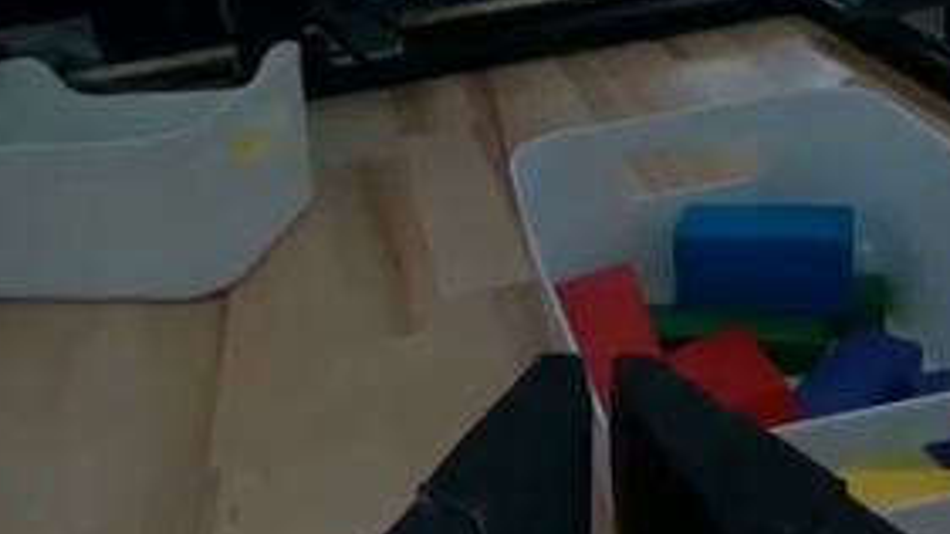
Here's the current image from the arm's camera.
Using screen coordinates where y increases downward, is the dy needed to move a cursor from the red block at pixel (725, 363) to the blue block at pixel (762, 255) positive or negative?
Negative.
Suppose the blue block at pixel (762, 255) moved straight down the image without any sideways drift. Would it end up in the right half of the frame?
Yes.
With the camera held level facing south, which way from centre lies the blue block at pixel (762, 255), west or east?
West.
